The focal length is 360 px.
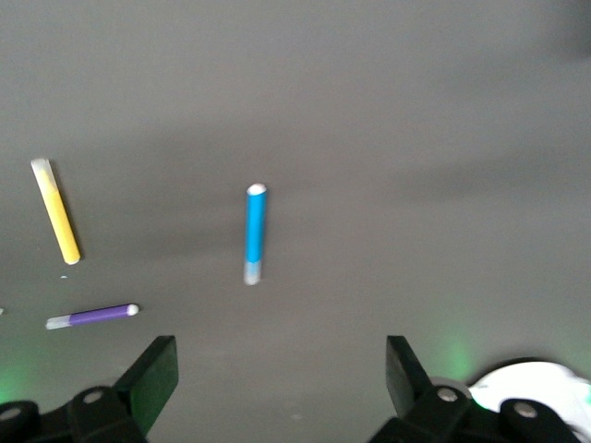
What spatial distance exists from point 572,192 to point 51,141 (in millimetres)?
535

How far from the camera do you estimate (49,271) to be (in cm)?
43.4

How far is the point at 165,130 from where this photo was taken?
1.113 feet

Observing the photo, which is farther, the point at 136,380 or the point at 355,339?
the point at 355,339

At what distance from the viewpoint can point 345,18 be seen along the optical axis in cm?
28.9

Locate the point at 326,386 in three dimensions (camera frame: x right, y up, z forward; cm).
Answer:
(4.5, -25.9, 56.4)

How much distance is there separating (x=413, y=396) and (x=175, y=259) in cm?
36.1

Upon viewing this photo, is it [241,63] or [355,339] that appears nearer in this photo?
[241,63]

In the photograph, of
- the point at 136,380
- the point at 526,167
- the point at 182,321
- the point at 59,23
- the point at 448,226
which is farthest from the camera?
the point at 182,321

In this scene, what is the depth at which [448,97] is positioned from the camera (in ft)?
1.06

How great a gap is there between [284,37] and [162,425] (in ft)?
2.15

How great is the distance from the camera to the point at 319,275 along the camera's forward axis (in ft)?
1.44

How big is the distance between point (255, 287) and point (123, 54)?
285mm

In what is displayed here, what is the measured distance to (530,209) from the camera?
0.39 meters

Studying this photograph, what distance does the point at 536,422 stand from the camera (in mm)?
90

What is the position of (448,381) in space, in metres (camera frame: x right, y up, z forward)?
(0.232, -0.245, 0.546)

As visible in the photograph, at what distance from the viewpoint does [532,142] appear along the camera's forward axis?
345mm

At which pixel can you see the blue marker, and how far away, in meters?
(255, 234), 0.394 meters
